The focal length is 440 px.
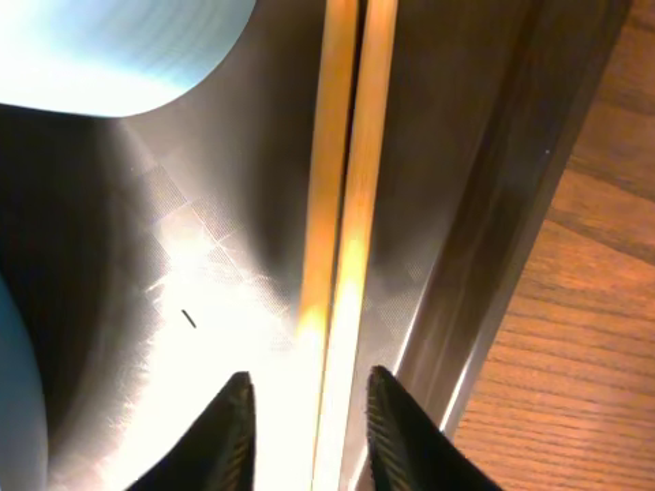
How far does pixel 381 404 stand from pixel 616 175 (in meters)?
0.090

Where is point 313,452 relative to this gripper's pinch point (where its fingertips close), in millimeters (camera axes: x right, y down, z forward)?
(0, 26, 34)

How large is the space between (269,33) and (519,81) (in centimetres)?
6.0

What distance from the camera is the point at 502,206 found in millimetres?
116

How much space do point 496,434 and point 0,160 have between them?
16.1cm

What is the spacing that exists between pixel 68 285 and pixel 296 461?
85mm

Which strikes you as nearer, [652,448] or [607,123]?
[607,123]

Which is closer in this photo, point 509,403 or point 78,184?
point 78,184

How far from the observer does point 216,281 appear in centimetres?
11.7

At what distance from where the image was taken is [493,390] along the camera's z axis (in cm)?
13.7

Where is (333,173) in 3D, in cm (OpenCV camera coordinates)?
(0.1, -1.7, 10.6)

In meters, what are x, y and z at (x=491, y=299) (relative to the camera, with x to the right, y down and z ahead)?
(0.046, 0.015, 0.125)

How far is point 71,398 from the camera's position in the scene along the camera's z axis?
0.410 ft

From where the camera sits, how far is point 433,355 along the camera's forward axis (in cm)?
12.8

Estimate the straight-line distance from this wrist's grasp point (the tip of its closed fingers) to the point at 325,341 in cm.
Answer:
2.4

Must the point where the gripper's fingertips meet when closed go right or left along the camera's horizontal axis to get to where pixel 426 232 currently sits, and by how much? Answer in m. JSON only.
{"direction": "right", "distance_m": 0.030}

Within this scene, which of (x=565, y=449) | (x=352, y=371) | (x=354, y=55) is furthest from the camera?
(x=565, y=449)

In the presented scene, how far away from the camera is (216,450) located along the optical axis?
0.063 m

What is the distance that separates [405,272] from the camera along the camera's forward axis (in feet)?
0.392

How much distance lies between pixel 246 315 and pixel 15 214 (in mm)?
64

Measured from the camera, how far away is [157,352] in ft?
0.401

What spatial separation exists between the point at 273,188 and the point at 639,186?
96 mm

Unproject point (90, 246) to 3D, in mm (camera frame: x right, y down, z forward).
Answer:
(-61, 0, 111)

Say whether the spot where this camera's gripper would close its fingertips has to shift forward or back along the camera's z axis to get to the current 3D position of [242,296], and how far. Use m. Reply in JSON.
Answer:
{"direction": "forward", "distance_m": 0.024}

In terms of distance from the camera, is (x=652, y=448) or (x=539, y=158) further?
(x=652, y=448)

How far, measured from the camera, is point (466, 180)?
114mm

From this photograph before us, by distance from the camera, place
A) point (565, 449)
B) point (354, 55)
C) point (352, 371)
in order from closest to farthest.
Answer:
point (354, 55)
point (352, 371)
point (565, 449)
